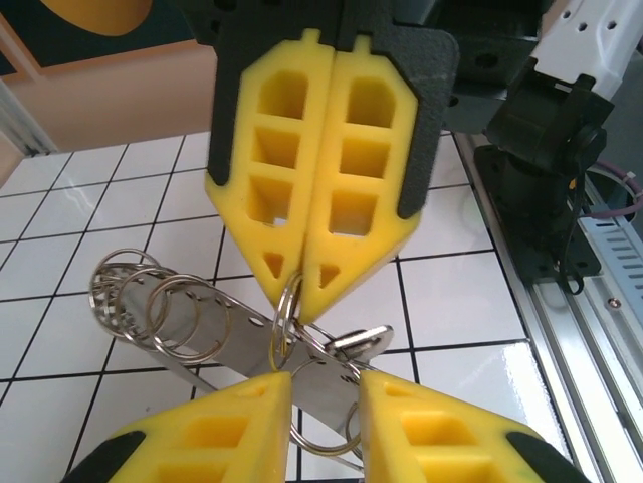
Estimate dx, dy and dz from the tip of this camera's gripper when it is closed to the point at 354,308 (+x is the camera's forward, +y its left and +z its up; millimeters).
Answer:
(294, -32, -29)

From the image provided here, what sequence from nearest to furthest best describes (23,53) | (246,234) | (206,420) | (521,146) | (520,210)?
(206,420) < (246,234) < (521,146) < (520,210) < (23,53)

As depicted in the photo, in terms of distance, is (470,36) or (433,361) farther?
(433,361)

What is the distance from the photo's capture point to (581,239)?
38.5cm

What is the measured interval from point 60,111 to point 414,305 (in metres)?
0.697

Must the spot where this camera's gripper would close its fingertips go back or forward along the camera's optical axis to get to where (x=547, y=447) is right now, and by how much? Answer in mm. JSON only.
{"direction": "back", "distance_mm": 33}

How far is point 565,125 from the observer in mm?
306

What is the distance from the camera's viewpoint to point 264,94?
90mm

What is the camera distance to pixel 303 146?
0.290 feet

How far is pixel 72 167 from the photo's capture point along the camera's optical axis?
0.632m

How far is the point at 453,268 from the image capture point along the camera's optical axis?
1.306 feet

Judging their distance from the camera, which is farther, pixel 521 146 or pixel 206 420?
pixel 521 146

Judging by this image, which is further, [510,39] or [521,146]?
[521,146]

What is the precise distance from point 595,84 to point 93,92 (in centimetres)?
71.1

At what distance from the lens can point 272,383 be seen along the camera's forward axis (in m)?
0.082

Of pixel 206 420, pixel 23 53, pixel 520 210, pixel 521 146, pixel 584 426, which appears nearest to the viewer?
pixel 206 420

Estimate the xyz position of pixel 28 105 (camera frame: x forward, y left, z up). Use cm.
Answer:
(68.8, 50.9, 24.2)

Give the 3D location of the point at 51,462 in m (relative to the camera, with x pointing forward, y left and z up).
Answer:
(0.340, 0.231, -0.189)

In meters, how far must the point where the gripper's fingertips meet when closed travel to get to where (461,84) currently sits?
0.100

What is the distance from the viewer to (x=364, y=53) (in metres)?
0.085

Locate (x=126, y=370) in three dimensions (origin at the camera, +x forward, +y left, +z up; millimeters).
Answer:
(385, 189, -124)

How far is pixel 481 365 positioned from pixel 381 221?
29.3 centimetres

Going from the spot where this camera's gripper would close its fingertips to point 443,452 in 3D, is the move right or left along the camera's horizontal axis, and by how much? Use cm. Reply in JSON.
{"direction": "right", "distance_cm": 1.7}

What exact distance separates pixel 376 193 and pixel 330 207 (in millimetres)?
11

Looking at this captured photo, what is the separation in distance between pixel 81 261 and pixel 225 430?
503mm

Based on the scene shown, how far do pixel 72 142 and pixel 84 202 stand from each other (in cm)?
25.1

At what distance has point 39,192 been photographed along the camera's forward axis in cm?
60.4
